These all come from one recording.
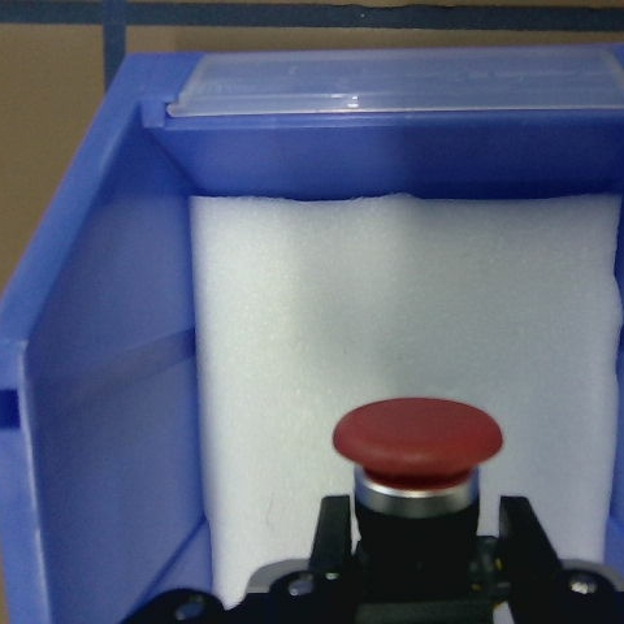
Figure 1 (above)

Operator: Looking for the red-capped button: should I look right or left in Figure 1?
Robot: right
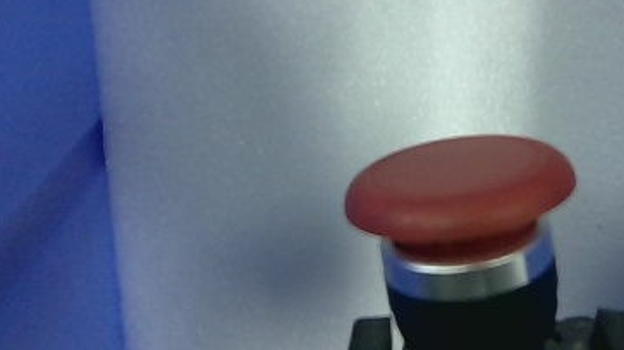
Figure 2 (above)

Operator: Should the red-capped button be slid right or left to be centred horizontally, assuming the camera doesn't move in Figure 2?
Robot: left
